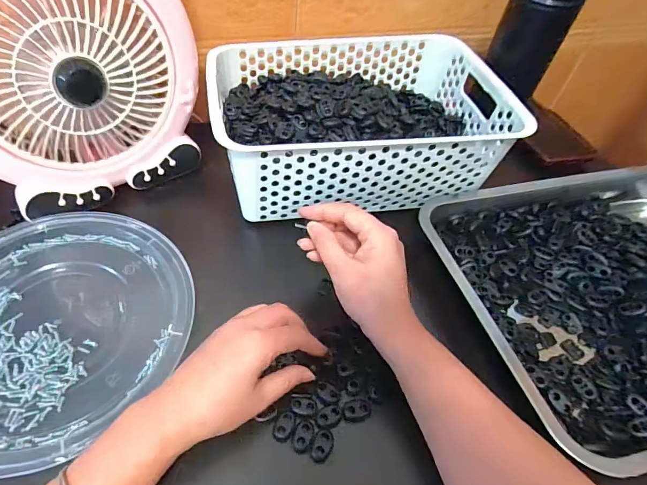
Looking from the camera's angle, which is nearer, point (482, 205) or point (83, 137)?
point (83, 137)

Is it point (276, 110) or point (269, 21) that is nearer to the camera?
point (276, 110)

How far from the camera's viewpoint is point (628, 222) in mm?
483

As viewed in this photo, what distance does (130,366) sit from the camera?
1.000ft

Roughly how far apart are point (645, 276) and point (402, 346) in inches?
11.03

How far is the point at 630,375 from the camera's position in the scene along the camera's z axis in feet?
1.154

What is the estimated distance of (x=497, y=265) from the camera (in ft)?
1.371

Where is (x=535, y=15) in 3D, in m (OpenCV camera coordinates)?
(0.239, -0.260, 0.477)

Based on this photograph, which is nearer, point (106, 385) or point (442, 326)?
point (106, 385)

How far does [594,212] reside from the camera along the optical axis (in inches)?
19.97

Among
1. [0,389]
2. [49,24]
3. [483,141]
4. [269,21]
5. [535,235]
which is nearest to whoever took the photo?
[0,389]

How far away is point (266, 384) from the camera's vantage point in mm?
281

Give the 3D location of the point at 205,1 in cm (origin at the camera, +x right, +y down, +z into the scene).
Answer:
(-14.7, -29.8, 46.8)

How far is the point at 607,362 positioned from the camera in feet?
1.202

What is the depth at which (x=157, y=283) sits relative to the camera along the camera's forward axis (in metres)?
0.358

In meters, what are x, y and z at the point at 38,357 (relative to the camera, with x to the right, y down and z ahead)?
(-0.235, 0.095, 0.297)

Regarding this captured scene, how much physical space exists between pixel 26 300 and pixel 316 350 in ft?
0.878

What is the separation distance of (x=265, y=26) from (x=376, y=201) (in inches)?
11.09

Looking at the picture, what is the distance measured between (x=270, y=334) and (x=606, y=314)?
1.061 ft

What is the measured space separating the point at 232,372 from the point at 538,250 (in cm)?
34.7

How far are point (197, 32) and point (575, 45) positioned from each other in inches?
26.04

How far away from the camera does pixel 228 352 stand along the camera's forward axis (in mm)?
260

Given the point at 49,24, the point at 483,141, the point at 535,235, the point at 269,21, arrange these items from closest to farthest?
the point at 49,24, the point at 483,141, the point at 535,235, the point at 269,21
